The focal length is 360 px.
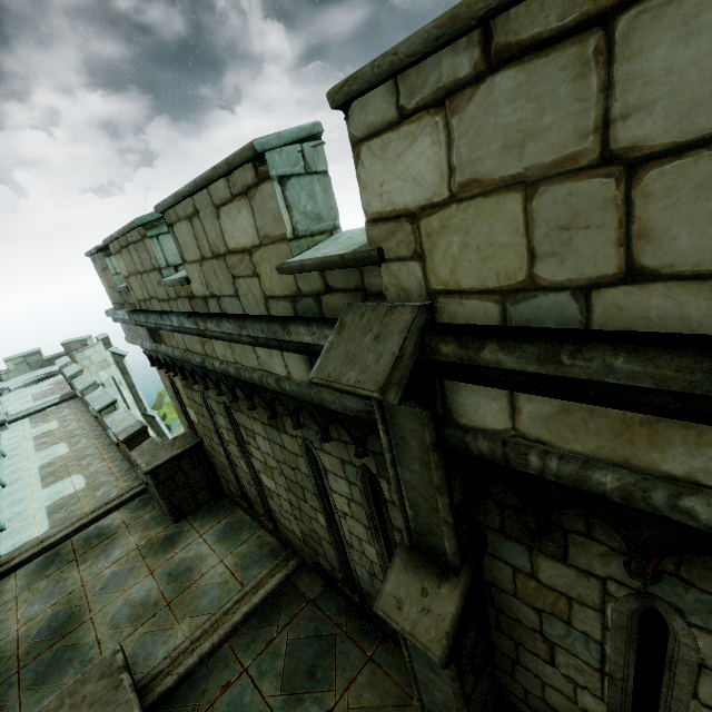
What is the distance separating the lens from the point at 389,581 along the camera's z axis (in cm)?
291

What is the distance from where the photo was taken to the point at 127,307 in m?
7.08

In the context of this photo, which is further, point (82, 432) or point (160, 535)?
point (82, 432)

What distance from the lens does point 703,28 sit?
95 centimetres

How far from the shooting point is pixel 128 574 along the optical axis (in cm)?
688

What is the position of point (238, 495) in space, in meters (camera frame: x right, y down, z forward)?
(-2.55, 3.03, 7.74)

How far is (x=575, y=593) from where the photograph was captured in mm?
2328

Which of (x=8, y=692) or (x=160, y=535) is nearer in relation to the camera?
(x=8, y=692)

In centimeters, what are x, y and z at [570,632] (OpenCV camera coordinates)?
(151, 195, 251)

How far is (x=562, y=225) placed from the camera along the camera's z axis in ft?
4.45

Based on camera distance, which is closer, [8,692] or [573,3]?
[573,3]

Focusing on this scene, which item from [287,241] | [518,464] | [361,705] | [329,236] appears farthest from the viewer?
[361,705]

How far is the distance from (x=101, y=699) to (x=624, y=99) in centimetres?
718

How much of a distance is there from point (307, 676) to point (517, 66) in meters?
6.41

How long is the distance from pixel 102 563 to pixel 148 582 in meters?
1.51

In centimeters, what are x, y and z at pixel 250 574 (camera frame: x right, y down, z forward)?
(-185, 385, 627)

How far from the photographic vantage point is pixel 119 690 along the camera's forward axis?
4.43 meters

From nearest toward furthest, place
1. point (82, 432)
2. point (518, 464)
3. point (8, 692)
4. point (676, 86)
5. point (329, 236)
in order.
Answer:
1. point (676, 86)
2. point (518, 464)
3. point (329, 236)
4. point (8, 692)
5. point (82, 432)

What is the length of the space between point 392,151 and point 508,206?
2.11 feet

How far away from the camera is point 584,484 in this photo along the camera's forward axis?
1692 millimetres

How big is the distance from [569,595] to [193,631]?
5.74 meters

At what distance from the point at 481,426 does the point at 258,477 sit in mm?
5105

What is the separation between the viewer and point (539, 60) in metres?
1.21
